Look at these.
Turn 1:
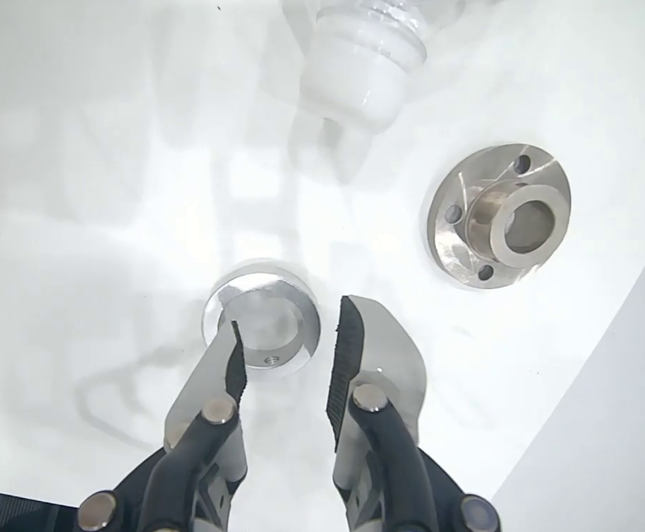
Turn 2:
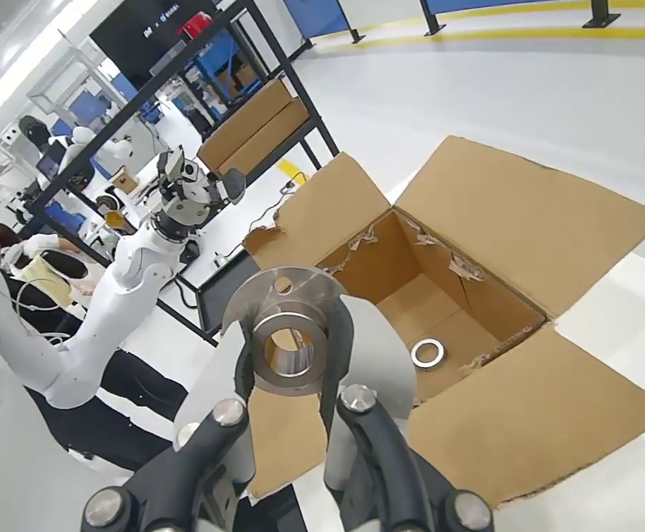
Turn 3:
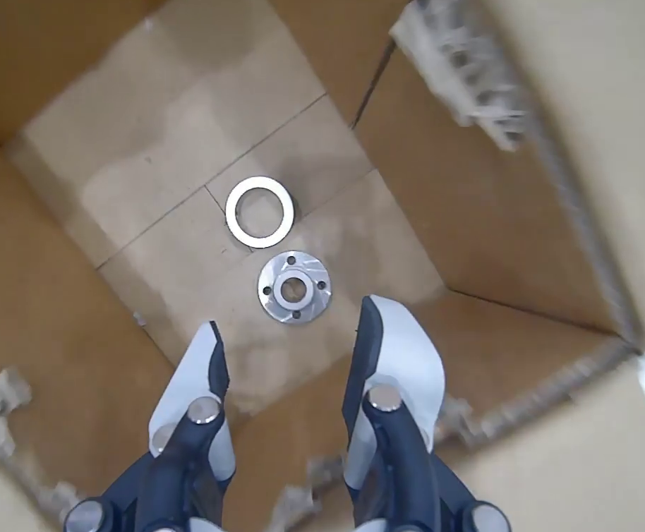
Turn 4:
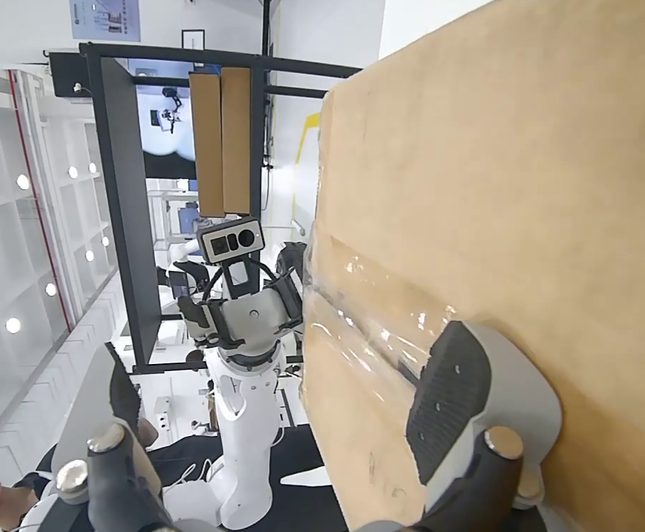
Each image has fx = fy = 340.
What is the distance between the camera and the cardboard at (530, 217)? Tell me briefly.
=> The camera is 3.7 inches from the cardboard at (530, 217).
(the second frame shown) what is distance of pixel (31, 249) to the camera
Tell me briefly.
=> 63.9 inches.
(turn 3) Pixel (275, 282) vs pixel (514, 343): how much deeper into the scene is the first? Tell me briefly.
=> The gap is 4.1 inches.
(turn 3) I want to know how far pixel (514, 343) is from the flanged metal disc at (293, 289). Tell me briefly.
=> ~6.4 inches
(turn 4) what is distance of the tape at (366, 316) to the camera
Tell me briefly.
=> Maybe 7.1 inches.
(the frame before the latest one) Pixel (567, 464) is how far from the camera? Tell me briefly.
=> Pixel (567, 464) sits about 4.9 inches away.
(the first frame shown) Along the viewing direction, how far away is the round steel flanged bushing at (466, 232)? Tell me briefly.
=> 5.5 inches, roughly.
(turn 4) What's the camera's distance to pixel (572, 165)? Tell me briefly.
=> It's about 3.4 inches away.
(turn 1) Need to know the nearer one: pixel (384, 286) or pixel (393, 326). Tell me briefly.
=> Pixel (393, 326) is closer.
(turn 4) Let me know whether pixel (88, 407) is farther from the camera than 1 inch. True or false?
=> true
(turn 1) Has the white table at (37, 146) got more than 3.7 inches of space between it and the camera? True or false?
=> true
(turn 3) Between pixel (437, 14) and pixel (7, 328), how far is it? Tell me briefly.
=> ~9.3 inches
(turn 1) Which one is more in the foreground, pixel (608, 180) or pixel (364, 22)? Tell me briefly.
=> Should be pixel (364, 22).
